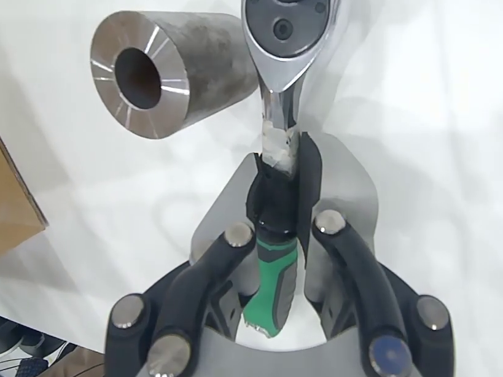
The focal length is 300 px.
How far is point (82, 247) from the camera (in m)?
0.244
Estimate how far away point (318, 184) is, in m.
0.097
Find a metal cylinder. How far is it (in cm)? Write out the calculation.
Position in the image: (164, 70)
Opposite edges: (155, 12), (189, 125)
Size in the image = √((189 - 155)² + (125 - 12)²) = 118 px
Real size ≈ 3.4 cm
Distance = focal length × real size / size in the image = 300 × 3.4 / 118 = 8.6 cm
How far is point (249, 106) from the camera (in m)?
0.141
